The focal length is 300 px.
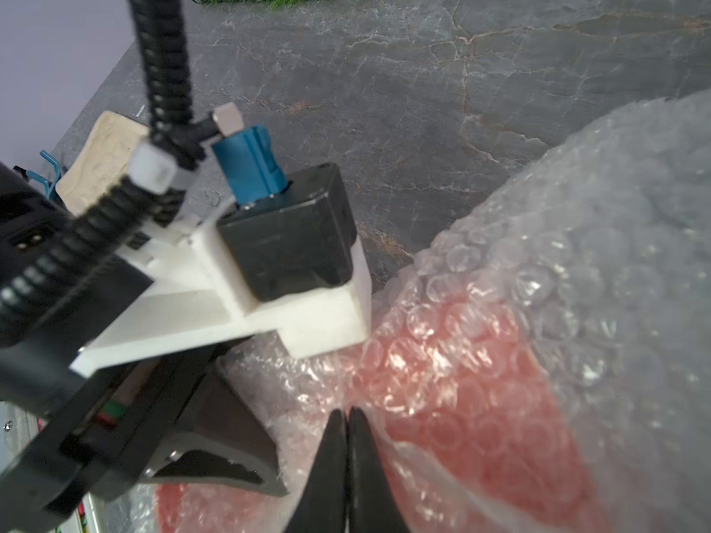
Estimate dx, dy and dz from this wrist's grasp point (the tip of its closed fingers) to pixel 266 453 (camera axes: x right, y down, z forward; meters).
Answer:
(-0.035, 0.026, 0.032)

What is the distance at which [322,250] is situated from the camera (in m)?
0.082

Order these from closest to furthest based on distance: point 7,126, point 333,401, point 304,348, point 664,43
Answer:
point 304,348 < point 333,401 < point 664,43 < point 7,126

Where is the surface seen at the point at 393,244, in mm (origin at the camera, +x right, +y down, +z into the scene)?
(25, -14, 204)

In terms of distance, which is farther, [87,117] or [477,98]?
[87,117]

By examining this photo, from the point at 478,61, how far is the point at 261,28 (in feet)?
0.849

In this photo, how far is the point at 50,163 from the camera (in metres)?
0.453

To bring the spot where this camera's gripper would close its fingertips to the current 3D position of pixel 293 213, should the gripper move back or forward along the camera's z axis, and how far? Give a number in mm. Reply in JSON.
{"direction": "back", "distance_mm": 19}

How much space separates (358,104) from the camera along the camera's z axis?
25.1cm

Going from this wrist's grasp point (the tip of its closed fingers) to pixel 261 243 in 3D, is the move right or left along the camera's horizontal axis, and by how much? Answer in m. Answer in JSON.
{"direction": "left", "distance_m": 0.022}

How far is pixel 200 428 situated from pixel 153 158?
0.317 feet

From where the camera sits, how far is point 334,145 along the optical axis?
24.8 centimetres

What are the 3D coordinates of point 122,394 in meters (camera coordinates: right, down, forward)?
(-0.077, 0.039, 0.096)

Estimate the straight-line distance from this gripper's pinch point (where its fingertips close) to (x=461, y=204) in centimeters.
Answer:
15.0

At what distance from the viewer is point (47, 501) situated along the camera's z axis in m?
0.081

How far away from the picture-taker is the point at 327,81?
27.2 cm

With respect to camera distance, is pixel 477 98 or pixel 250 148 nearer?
pixel 250 148

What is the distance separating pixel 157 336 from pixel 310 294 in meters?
0.049

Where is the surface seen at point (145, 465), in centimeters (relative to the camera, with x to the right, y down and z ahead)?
(-6.9, 6.0, 9.6)

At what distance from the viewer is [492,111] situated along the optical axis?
0.206 m

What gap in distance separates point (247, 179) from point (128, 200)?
0.096 ft

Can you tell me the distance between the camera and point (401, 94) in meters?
0.237

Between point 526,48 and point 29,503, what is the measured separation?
12.48 inches

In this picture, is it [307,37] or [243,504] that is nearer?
[243,504]

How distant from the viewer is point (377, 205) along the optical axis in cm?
21.7

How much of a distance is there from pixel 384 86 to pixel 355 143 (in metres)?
0.052

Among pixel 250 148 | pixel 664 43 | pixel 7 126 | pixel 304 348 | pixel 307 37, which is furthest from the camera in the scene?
pixel 7 126
